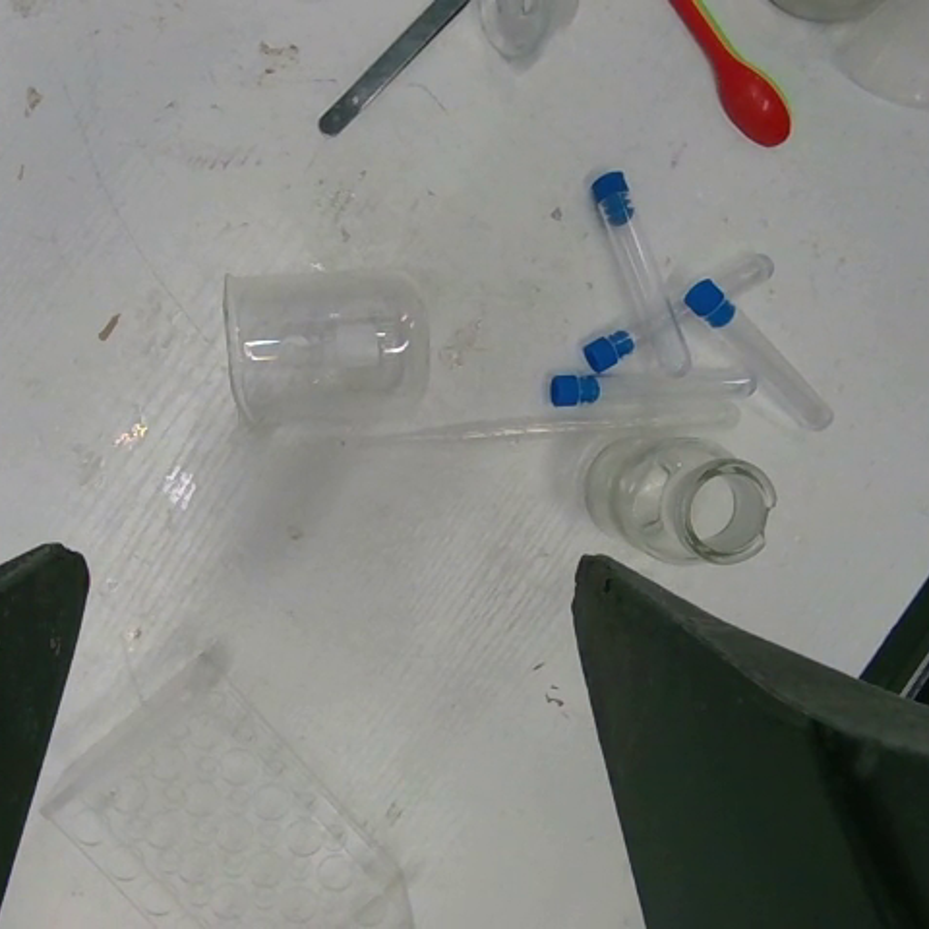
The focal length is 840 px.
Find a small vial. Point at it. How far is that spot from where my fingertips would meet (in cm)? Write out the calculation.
Where the fingertips would meet: at (324, 570), depth ≈ 14.9 cm
Small vial: at (633, 260), depth ≈ 34.0 cm
Ahead = object depth − fingertip depth = 34.0 − 14.9 = 19.1 cm
Right of the fingertips ≈ 11.9 cm
Down from the fingertips ≈ -10.4 cm
Total distance = √(ahead² + right² + down²) = √(19.1² + 11.9² + (-10.4)²) = 24.8 cm
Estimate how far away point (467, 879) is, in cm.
35.8
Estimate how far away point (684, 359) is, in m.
0.34
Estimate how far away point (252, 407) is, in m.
0.34
